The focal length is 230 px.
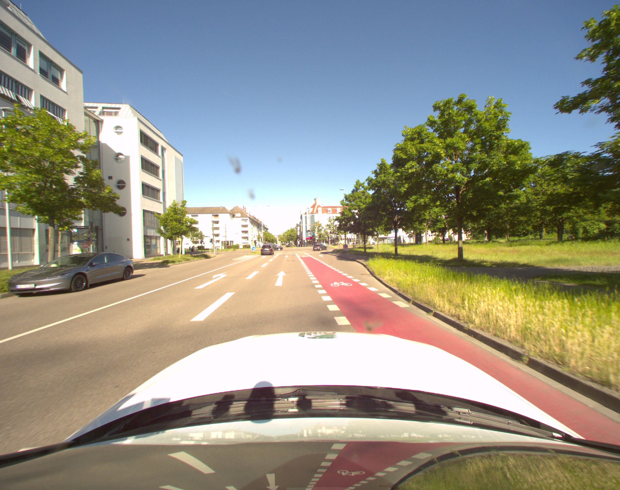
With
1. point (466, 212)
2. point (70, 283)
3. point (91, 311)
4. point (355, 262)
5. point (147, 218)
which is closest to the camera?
point (91, 311)

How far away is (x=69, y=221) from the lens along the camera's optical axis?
16.6 meters

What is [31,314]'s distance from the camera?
18.8 ft

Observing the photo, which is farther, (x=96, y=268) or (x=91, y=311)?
(x=96, y=268)

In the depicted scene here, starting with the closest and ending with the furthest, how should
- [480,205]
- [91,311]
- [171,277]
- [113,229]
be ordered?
1. [91,311]
2. [480,205]
3. [171,277]
4. [113,229]

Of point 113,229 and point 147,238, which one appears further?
point 147,238

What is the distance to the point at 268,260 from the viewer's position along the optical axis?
23587 mm

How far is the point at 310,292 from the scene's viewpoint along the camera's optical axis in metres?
7.62

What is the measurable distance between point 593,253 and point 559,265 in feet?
18.1

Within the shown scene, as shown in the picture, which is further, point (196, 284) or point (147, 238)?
point (147, 238)

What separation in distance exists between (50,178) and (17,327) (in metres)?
9.11

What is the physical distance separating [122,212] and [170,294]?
9.00m

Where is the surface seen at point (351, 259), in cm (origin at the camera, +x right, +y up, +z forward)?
(354, -148, 2248)

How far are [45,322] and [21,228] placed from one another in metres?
20.3

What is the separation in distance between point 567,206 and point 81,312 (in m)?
13.7

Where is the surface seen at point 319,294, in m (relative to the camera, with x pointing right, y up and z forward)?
(0.17, -1.56, 7.23)

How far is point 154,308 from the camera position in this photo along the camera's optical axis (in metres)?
5.83

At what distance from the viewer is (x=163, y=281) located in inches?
423

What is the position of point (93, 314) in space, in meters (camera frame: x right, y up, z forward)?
(-5.17, -1.65, 5.44)

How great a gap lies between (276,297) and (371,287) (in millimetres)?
3351

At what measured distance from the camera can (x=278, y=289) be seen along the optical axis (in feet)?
27.0

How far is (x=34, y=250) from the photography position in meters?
18.1

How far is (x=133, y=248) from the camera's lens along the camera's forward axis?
3060cm
